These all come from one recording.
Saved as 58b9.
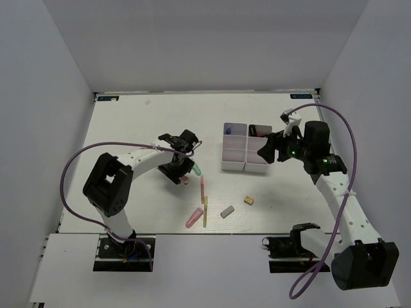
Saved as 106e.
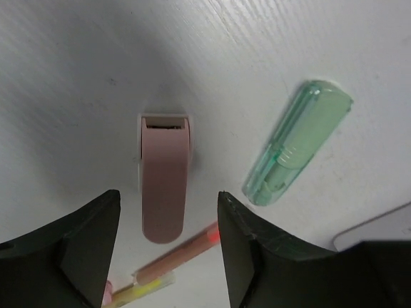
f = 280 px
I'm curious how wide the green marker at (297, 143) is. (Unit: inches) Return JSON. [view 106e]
{"answer_in": 1.1}
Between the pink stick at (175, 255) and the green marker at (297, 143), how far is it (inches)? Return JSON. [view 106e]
{"answer_in": 4.9}
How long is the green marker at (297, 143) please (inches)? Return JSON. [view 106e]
{"answer_in": 3.3}
